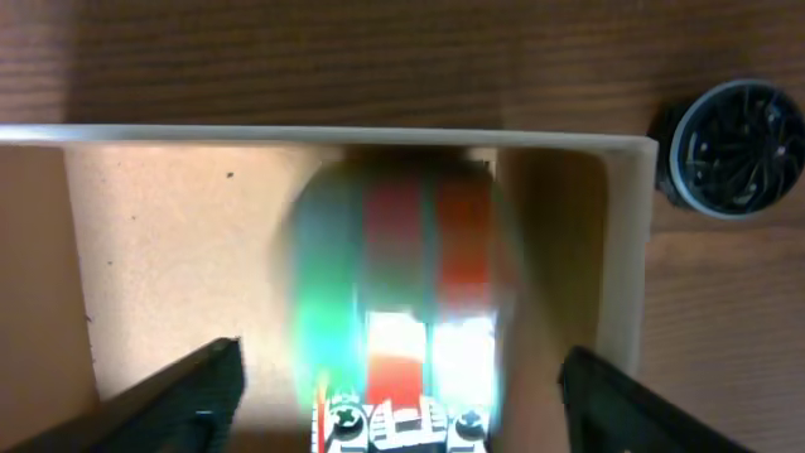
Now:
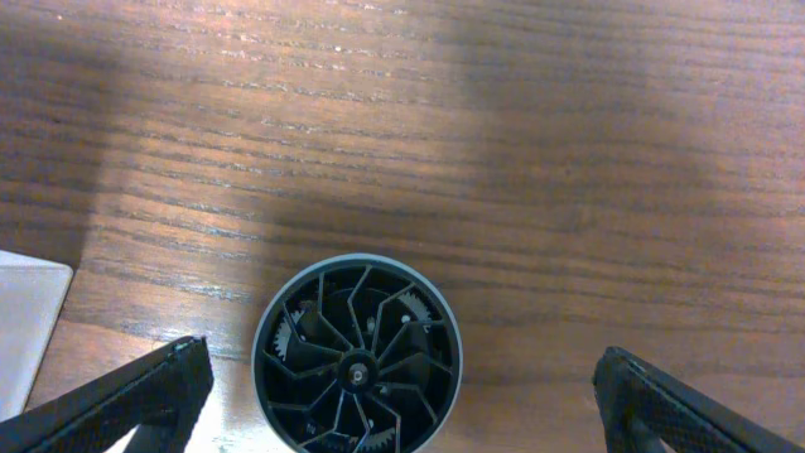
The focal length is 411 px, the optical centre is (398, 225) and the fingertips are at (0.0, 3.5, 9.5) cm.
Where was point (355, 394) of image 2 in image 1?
[765, 164]
